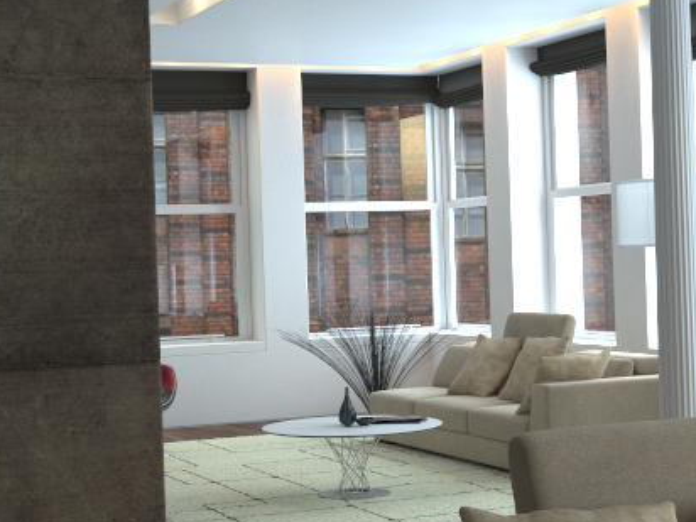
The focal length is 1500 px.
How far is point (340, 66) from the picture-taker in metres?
13.0

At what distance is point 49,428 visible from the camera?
5.19 metres

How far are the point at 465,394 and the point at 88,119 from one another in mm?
5633

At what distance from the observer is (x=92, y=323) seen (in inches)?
207

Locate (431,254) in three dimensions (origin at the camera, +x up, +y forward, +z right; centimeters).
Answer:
(6, 1368, 76)

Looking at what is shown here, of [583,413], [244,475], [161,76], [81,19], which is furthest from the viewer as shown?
[161,76]

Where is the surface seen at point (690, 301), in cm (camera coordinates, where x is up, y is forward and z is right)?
(-16, 587, 134)

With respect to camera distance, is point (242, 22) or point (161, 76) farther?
point (161, 76)

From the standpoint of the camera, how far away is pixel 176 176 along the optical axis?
42.0 ft

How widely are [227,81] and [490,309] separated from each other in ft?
9.83

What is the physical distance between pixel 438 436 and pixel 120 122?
5075 millimetres

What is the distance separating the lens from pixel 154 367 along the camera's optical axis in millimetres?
5337

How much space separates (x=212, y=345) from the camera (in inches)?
493

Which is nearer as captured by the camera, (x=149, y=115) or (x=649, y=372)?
(x=149, y=115)

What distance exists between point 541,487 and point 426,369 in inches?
395

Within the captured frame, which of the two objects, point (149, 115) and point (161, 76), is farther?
point (161, 76)

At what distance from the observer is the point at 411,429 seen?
8.14 meters

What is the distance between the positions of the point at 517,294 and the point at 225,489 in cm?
387

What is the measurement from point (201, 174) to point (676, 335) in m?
7.53

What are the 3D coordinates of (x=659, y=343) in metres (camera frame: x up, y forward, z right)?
(-0.33, 5.93, 1.24)

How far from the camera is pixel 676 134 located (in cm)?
587

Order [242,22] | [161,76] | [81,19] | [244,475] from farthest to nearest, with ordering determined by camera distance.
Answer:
1. [161,76]
2. [242,22]
3. [244,475]
4. [81,19]

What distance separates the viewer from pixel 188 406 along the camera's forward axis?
12.4 meters
